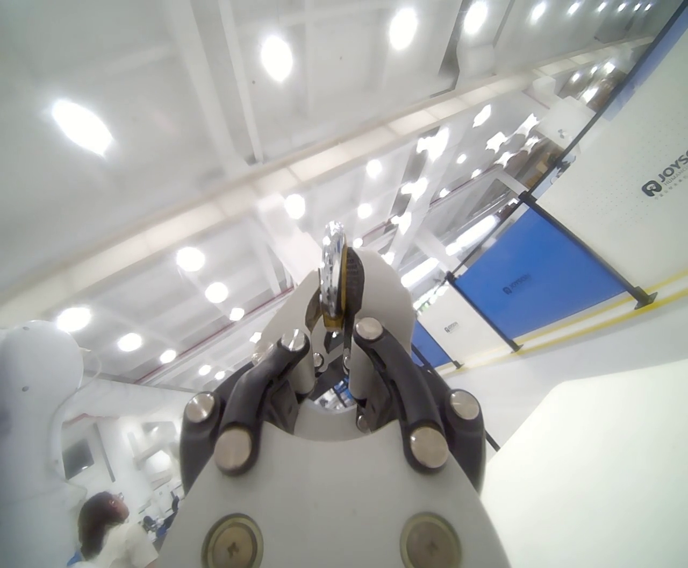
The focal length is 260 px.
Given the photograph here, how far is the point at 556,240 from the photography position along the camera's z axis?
2.071 metres

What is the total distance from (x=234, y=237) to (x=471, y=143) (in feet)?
18.573

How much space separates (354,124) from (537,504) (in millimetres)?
5267

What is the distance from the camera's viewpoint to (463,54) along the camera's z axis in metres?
4.447

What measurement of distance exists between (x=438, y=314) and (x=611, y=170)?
9.178ft

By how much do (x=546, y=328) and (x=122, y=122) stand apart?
17.596 ft

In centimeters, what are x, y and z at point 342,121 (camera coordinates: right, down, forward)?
(5.5, -270.5, 444.7)

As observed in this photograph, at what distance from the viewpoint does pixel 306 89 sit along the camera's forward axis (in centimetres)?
375.9

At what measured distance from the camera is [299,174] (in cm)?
407.5

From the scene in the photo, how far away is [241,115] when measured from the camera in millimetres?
3615

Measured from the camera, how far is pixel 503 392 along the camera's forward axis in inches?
93.12

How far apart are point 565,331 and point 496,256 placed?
943 millimetres

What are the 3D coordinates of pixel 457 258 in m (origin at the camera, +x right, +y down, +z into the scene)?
(2.740, -0.412, 5.965)

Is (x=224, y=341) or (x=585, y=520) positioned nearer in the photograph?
(x=585, y=520)

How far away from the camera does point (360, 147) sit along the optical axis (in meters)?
4.304

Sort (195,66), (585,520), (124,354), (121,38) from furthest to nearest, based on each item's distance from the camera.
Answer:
(124,354) > (195,66) > (121,38) > (585,520)

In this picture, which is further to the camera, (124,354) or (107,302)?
(124,354)

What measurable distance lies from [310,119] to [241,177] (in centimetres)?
146.2

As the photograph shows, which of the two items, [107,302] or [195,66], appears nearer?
[195,66]

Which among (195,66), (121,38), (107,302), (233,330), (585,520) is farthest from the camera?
(233,330)

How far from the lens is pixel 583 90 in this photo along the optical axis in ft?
18.148

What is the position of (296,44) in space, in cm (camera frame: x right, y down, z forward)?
(-57.2, -308.1, 328.6)

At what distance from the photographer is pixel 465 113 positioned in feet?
15.319
